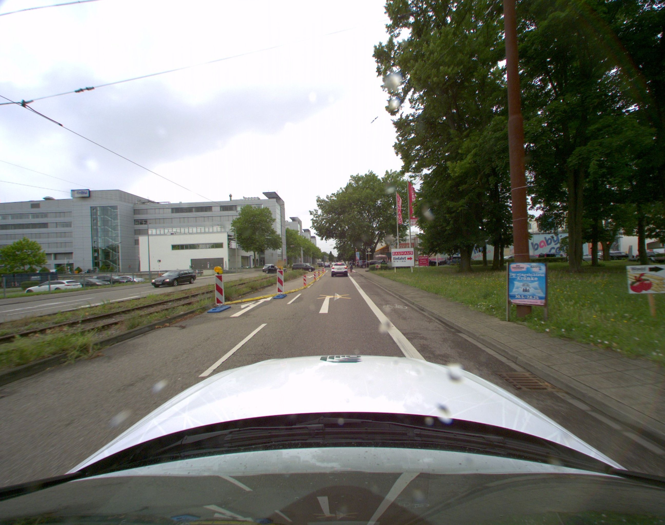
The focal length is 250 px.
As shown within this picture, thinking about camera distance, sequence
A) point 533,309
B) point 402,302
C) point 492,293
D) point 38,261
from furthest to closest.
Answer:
point 38,261
point 402,302
point 492,293
point 533,309

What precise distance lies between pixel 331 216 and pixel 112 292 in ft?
126

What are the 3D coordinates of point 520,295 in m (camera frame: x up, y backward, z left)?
(-0.73, -5.28, -3.90)

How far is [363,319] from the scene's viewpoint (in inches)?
258

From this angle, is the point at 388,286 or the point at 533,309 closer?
the point at 533,309

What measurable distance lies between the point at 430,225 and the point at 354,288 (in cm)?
1019

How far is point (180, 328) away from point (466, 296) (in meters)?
8.48

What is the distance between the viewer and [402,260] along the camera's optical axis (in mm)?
27761

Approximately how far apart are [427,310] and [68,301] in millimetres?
20019

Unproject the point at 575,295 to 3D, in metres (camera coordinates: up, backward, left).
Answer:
(-1.00, -7.19, -6.89)

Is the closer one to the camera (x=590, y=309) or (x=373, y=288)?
(x=590, y=309)

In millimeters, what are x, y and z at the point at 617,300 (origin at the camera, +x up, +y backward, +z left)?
(-999, -6422, -7249)

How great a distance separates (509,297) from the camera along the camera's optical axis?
5.28 m

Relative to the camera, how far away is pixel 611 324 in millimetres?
4332

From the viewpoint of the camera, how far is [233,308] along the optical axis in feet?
29.7

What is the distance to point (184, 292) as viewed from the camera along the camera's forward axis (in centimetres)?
1635

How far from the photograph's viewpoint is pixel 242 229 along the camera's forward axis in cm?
6617

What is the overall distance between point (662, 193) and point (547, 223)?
5653 mm

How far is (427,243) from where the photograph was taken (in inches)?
813

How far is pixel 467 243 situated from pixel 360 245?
1507 inches

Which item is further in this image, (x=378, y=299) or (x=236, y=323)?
(x=378, y=299)

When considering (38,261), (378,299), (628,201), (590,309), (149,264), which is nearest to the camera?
(590,309)

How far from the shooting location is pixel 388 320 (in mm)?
6504
